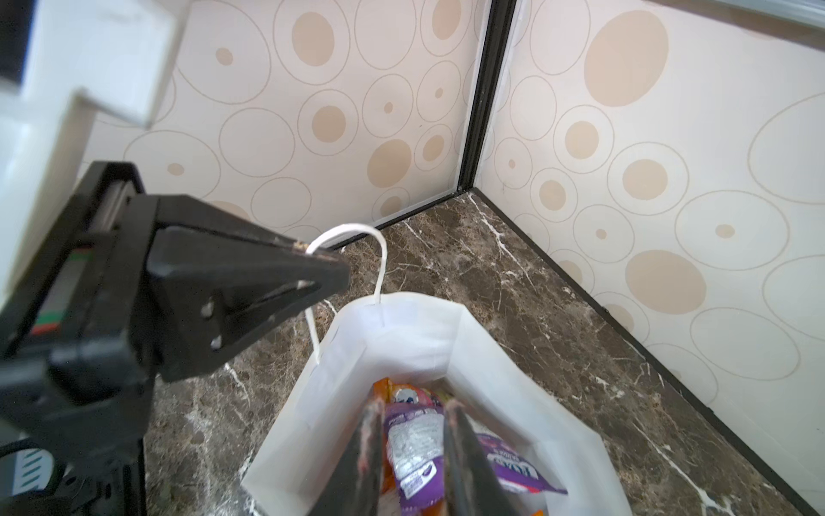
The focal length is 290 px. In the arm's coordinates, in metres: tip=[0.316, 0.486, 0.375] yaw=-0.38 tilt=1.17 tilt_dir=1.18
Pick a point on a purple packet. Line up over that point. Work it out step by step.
Purple packet: at (415, 446)
Where the gripper would land: (401, 475)
Error right in the picture ≈ 0.012 m
Error up in the picture ≈ 0.020 m
Picture right, in the arm's axes = (cos(yaw), sin(yaw)) = (cos(-0.38), sin(-0.38)) = (0.929, -0.371)
Picture up, in the arm's axes = (-sin(yaw), cos(yaw)) = (0.371, 0.929)
Move = error right × picture right + error up × picture up = 0.012 × (0.929, -0.371) + 0.020 × (0.371, 0.929) = (0.019, 0.014) m
Goal = tip + move = (0.316, 0.486) + (0.019, 0.014) = (0.335, 0.500) m
Length of the move = √(0.019² + 0.014²) = 0.024 m
Already lined up (within 0.02 m)? 0.024 ≥ 0.02, so no
